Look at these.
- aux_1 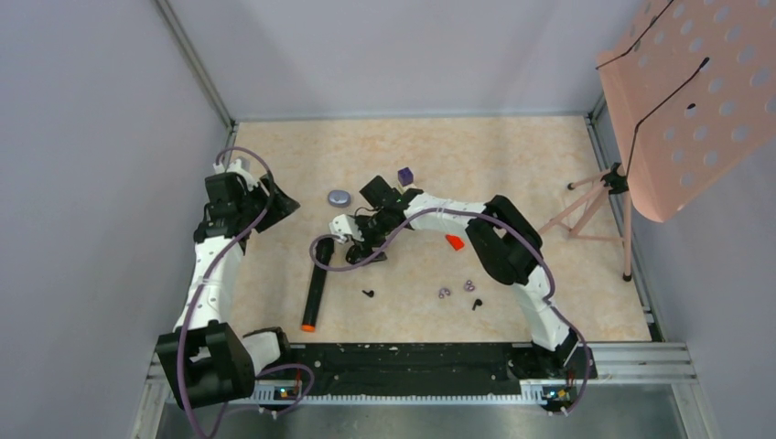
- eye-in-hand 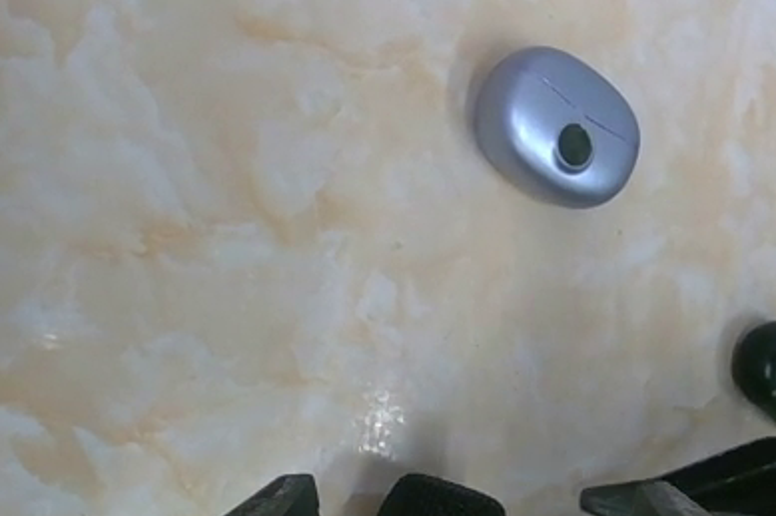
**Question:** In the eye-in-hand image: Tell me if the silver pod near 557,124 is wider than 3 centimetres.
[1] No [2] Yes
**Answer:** 2

